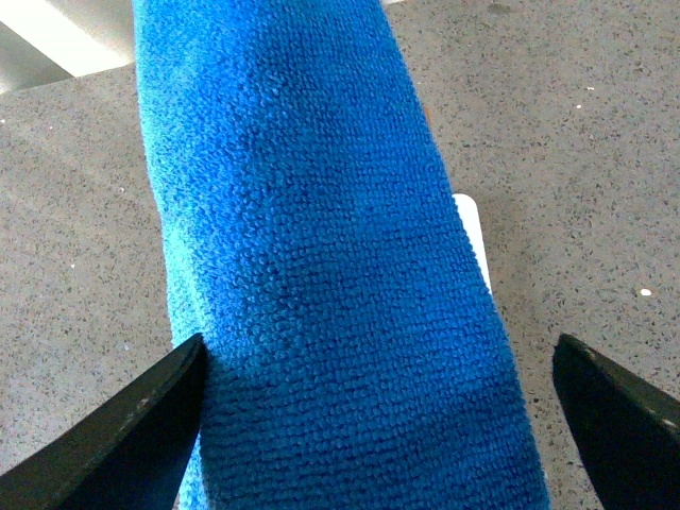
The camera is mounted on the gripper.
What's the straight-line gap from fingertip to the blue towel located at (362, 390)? 1.7 cm
